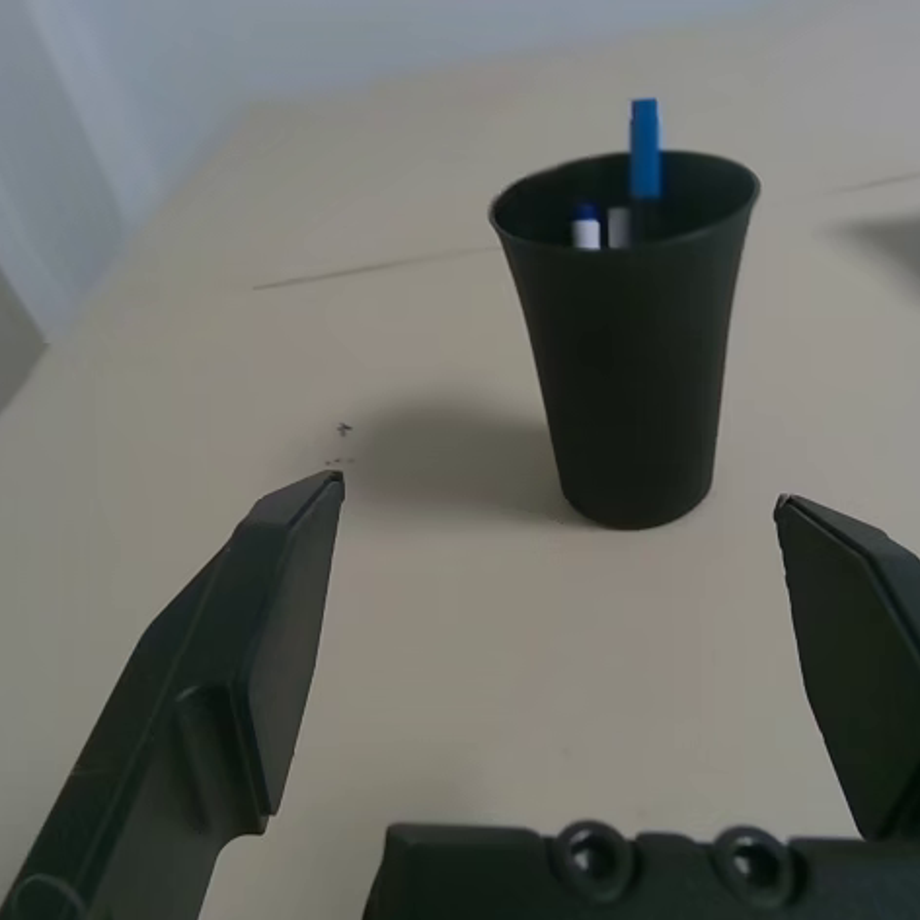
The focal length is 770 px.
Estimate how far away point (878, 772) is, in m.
0.091
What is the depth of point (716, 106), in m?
0.689
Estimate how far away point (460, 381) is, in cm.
41.1
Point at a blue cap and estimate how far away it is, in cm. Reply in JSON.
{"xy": [644, 125], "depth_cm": 25.3}
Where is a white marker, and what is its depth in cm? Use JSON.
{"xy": [587, 232], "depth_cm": 26.0}
